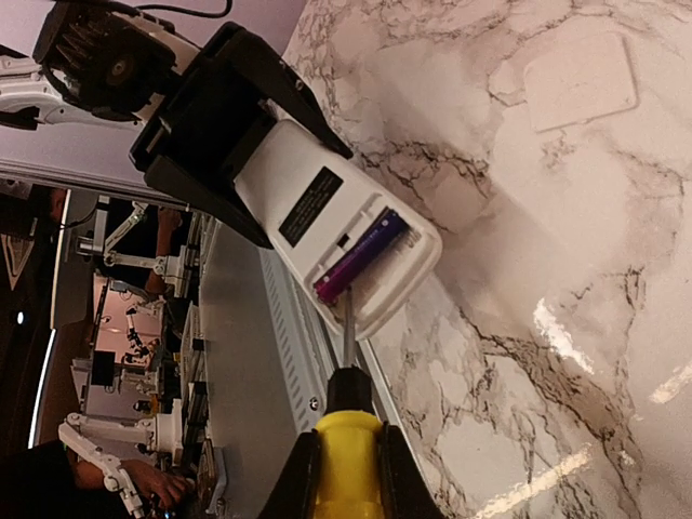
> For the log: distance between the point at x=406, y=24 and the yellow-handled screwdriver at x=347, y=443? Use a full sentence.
Measured in 3D, the distance from the point at x=406, y=24 to the yellow-handled screwdriver at x=347, y=443 is 27 centimeters.
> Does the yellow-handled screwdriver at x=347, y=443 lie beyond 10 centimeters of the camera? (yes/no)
No.
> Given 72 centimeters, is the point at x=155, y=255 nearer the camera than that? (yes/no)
No.
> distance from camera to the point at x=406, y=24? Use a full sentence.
The distance between the lens and the point at x=406, y=24 is 24 centimeters.
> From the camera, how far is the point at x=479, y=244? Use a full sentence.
The distance from the camera to the point at x=479, y=244 is 16 centimeters.
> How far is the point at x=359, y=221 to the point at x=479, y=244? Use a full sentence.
Going straight from the point at x=359, y=221 to the point at x=479, y=244 covers 6 centimeters.
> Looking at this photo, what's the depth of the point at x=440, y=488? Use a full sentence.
In camera coordinates, the point at x=440, y=488 has a depth of 15 centimeters.
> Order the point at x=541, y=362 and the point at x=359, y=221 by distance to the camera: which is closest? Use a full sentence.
Out of the point at x=541, y=362 and the point at x=359, y=221, closest to the camera is the point at x=541, y=362.
